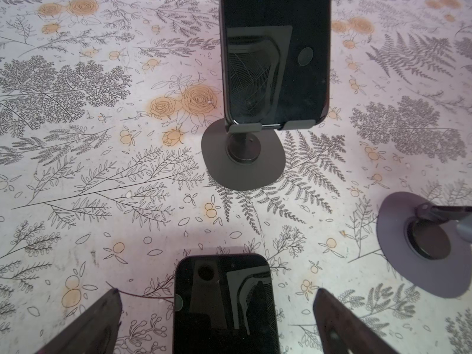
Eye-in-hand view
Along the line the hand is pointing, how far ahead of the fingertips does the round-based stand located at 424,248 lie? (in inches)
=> 2.3
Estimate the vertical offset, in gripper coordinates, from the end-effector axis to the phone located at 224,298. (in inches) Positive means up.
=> -1.7
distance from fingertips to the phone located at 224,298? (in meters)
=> 0.053
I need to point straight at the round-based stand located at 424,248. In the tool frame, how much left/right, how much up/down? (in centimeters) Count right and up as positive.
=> 16.7, -2.9
